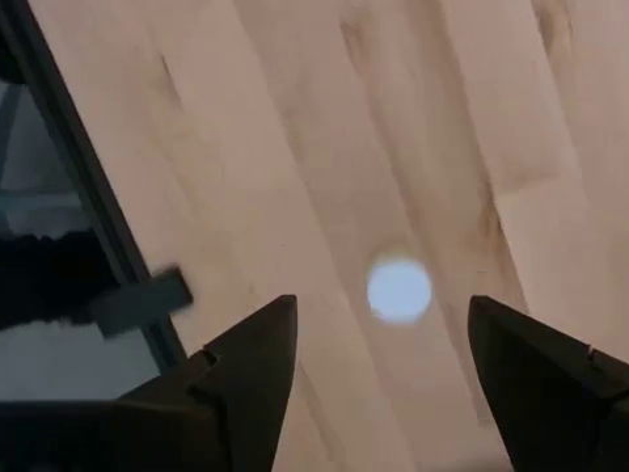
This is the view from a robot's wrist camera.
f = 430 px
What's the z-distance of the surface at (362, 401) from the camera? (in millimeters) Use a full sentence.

Along the camera's viewing axis, the surface at (362, 401) is 252mm out.

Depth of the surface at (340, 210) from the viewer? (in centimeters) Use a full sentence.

The z-distance from the camera to the surface at (340, 210) is 23.4cm.

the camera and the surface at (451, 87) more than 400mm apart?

No.

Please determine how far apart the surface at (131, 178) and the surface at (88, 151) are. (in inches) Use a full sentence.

Between the surface at (131, 178) and the surface at (88, 151), the distance is 1.1in.

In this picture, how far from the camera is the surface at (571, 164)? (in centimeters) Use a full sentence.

The distance between the lens and the surface at (571, 164) is 21.2cm.

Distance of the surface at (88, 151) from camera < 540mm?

Yes.

